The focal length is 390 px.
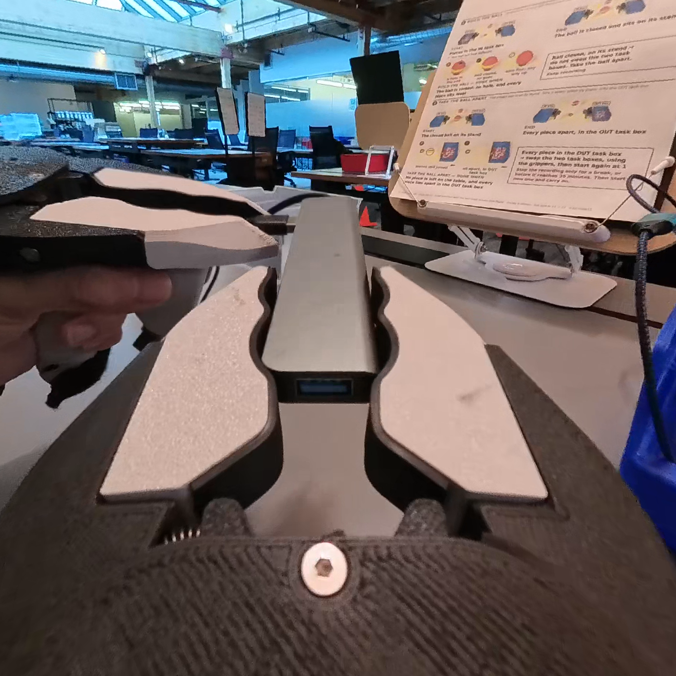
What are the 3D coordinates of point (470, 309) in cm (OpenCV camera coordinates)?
(15.4, -3.7, 46.2)

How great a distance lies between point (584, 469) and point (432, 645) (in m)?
0.04

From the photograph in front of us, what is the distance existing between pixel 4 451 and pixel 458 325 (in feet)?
0.93

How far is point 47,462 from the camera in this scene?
6.8 cm

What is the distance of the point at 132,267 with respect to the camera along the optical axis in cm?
14.9

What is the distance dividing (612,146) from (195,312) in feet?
1.58

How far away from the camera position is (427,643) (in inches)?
1.91

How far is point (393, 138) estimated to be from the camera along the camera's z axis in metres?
1.99

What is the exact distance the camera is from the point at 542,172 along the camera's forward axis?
0.43m

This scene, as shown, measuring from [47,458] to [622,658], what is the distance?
3.33 inches

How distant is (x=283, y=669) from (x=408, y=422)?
4.1 cm

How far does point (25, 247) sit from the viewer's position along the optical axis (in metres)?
0.13

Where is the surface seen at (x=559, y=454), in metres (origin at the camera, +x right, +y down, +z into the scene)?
(0.039, 0.019, 0.073)

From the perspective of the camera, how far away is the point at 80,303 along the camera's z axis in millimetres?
158

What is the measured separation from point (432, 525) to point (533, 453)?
0.02 meters

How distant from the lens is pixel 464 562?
2.17 inches

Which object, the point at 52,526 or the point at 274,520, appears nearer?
the point at 52,526

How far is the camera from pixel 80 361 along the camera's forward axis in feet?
0.68

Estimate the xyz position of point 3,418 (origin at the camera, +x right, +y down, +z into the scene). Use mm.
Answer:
(-230, 52, 269)
